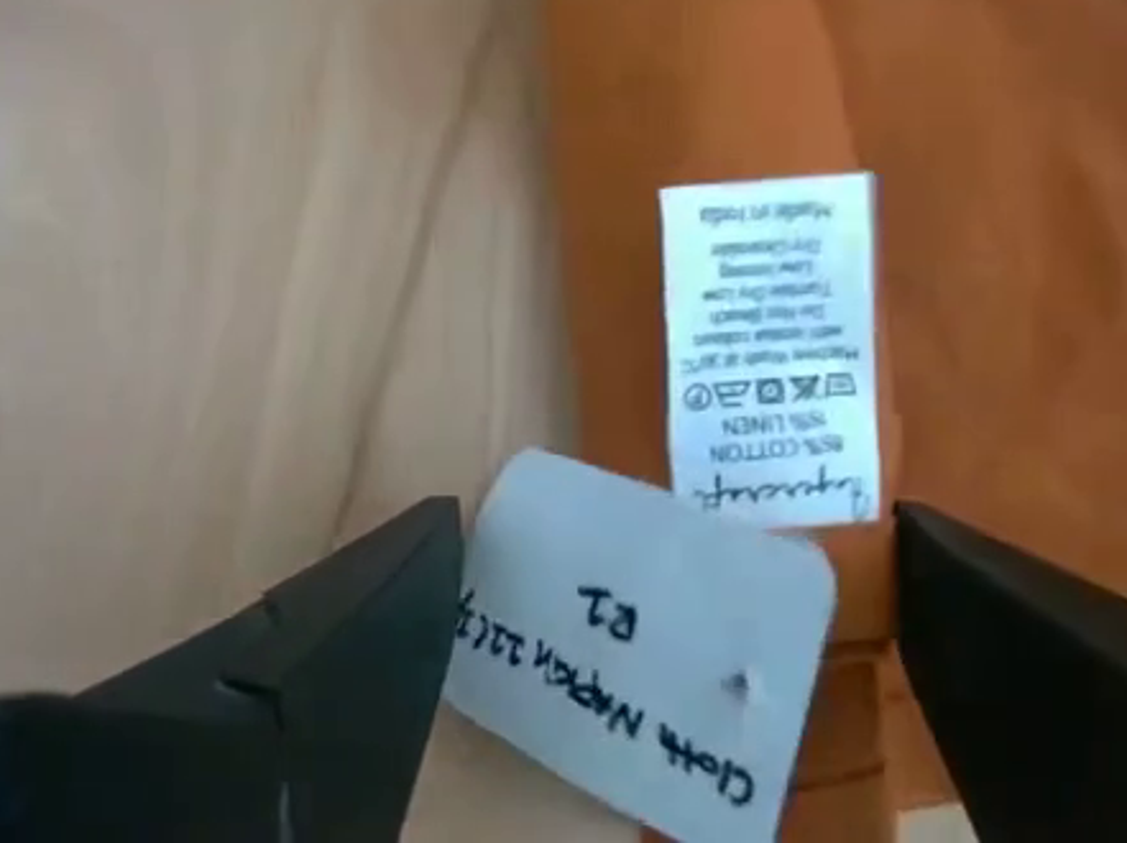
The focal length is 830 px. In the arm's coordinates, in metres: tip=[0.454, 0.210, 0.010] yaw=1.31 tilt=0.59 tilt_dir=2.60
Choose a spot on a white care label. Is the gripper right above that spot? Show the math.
White care label: pixel (767, 343)
Spot straight below the gripper: (681, 525)
Gap right in the image ≈ 0.008 m
Gap up in the image ≈ 0.022 m
Image right, in the arm's axes = (cos(yaw), sin(yaw)) = (cos(1.31), sin(1.31)) = (0.258, 0.966)
Image up, in the arm's axes = (-sin(yaw), cos(yaw)) = (-0.966, 0.258)
Move = gap right × image right + gap up × image up = 0.008 × (0.258, 0.966) + 0.022 × (-0.966, 0.258) = (-0.019, 0.013) m
Goal = tip + move = (0.454, 0.210) + (-0.019, 0.013) = (0.435, 0.223) m
Distance to move = √((-0.019)² + 0.013²) = 0.023 m
Lined up (within 0.02 m)? 0.023 ≥ 0.02, so no
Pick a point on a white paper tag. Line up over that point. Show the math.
White paper tag: pixel (650, 665)
Spot straight below the gripper: (681, 525)
Gap right in the image ≈ -0.008 m
Gap up in the image ≈ -0.016 m
Image right, in the arm's axes = (cos(yaw), sin(yaw)) = (cos(1.31), sin(1.31)) = (0.258, 0.966)
Image up, in the arm's axes = (-sin(yaw), cos(yaw)) = (-0.966, 0.258)
Move = gap right × image right + gap up × image up = -0.008 × (0.258, 0.966) + (-0.016) × (-0.966, 0.258) = (0.013, -0.012) m
Goal = tip + move = (0.454, 0.210) + (0.013, -0.012) = (0.467, 0.198) m
Distance to move = √(0.013² + (-0.012)²) = 0.018 m
Already lined up (within 0.02 m)? 0.018 < 0.02, so yes
